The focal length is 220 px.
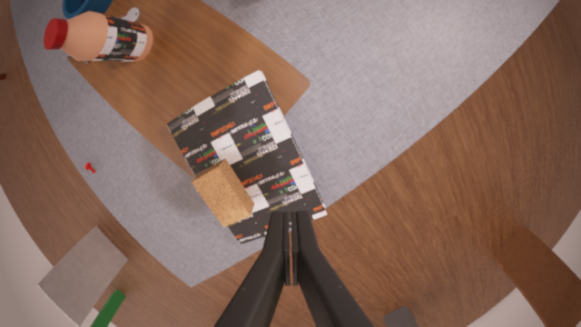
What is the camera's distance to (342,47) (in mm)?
236

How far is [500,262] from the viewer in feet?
4.58

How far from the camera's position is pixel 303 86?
25.3cm

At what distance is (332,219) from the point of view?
133.3 cm

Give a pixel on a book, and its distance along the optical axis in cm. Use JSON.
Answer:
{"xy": [250, 152], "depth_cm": 26.2}

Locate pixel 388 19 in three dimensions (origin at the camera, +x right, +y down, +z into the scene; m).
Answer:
(0.122, -0.179, 0.219)

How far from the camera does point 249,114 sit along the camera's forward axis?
246 millimetres

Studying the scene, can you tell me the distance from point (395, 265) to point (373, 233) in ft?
1.42

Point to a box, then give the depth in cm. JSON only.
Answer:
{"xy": [223, 193], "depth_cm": 24.8}

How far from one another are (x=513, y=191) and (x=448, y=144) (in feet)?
3.43

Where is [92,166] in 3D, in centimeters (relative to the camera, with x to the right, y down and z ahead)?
(-36.4, 0.6, 29.7)

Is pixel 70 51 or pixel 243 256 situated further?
pixel 243 256

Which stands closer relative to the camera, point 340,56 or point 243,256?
point 340,56

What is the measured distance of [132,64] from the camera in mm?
240

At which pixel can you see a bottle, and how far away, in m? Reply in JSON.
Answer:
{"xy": [99, 38], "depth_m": 0.139}

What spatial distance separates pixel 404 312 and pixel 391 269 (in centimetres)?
69.3

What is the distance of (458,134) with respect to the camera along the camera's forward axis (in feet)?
3.69

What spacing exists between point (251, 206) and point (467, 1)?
1.429 feet

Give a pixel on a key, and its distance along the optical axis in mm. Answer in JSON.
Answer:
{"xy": [132, 14], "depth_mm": 210}

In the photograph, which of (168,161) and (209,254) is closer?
(168,161)

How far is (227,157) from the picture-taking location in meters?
0.26
